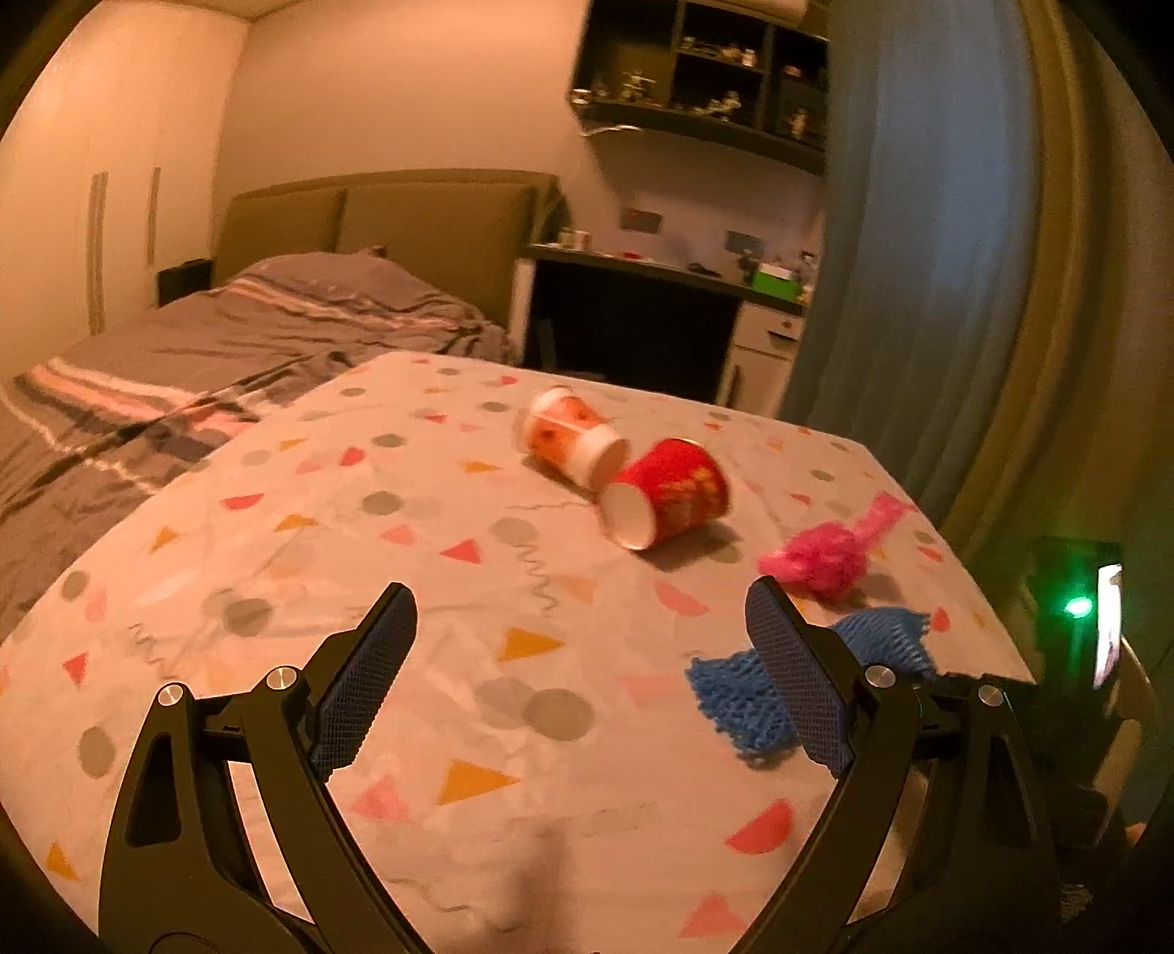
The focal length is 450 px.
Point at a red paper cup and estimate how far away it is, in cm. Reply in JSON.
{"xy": [674, 488], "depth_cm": 30.3}
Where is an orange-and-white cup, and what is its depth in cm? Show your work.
Location: (560, 428)
Edges: (548, 465), (596, 412)
Size in the image = √((596 − 548)² + (465 − 412)²) = 72 px
True size ≈ 5.8 cm
Depth = focal length × true size ÷ size in the image = 450 × 5.8 ÷ 72 = 36.2 cm
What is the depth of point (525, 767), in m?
0.163
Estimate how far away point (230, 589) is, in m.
0.204
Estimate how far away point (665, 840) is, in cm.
13.6
